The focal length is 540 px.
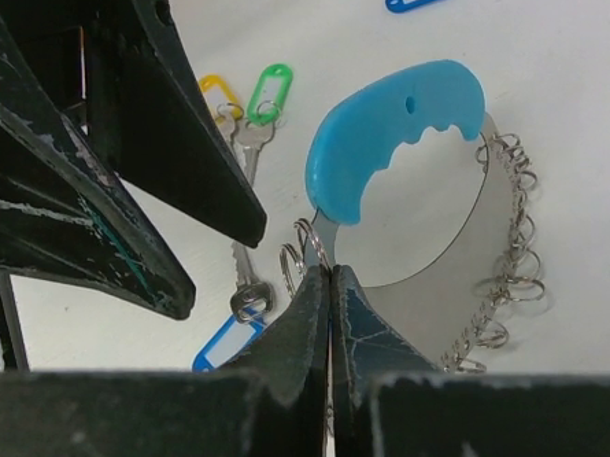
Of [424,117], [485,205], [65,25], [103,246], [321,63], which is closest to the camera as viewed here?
[103,246]

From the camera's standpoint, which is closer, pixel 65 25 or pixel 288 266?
pixel 65 25

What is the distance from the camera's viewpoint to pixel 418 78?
191 millimetres

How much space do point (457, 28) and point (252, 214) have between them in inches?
8.73

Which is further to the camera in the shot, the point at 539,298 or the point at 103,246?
the point at 539,298

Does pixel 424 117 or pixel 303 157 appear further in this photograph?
pixel 303 157

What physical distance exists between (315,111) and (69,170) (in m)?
0.222

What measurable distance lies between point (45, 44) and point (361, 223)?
0.179 m

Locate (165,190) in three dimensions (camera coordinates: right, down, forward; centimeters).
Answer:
(-4.9, -1.4, 19.1)

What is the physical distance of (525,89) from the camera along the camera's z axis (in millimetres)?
297

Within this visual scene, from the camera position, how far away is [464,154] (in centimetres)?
29.3

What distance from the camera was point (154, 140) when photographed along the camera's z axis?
7.16 inches

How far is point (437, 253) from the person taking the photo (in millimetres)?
277

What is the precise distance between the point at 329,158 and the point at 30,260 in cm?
9.2

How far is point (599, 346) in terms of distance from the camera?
236 millimetres

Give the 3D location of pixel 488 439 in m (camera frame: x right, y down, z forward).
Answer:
(0.011, 0.013, 0.032)

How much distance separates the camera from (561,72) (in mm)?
294

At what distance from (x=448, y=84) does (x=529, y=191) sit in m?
0.099

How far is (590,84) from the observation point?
0.285 metres

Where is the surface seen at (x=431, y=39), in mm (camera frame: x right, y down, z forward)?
(80, -120, 331)

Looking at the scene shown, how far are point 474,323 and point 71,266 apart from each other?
0.183 metres

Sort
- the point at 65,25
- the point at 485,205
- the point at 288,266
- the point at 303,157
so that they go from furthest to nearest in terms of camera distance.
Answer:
the point at 303,157 → the point at 288,266 → the point at 485,205 → the point at 65,25

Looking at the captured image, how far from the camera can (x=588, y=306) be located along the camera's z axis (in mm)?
244
